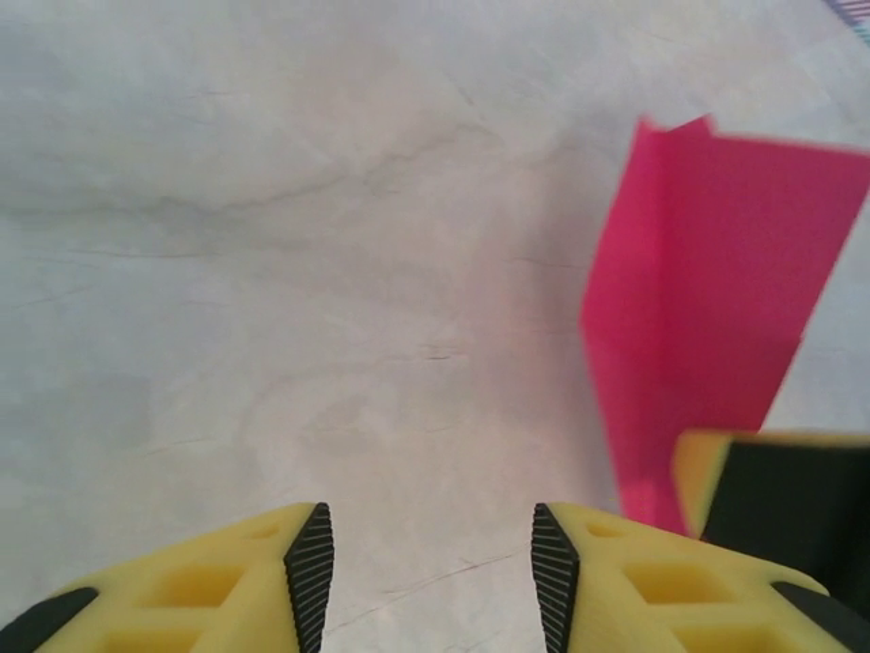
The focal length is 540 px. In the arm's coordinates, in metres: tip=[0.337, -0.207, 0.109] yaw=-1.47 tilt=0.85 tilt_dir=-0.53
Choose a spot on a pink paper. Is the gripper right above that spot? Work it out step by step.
Pink paper: pixel (726, 230)
Spot straight below the gripper: (269, 489)
Gap right in the picture ≈ 0.148 m
Gap up in the picture ≈ 0.092 m
Picture right, in the arm's axes = (cos(yaw), sin(yaw)) = (cos(-1.47), sin(-1.47)) = (0.101, -0.995)
Picture up, in the arm's axes = (-sin(yaw), cos(yaw)) = (0.995, 0.101)
Move = gap right × picture right + gap up × picture up = 0.148 × (0.101, -0.995) + 0.092 × (0.995, 0.101) = (0.106, -0.138) m
Target = tip + move = (0.337, -0.207) + (0.106, -0.138) = (0.443, -0.345) m
Distance to move = √(0.106² + (-0.138)²) = 0.174 m
Lined up (within 0.02 m)? 0.174 ≥ 0.02, so no
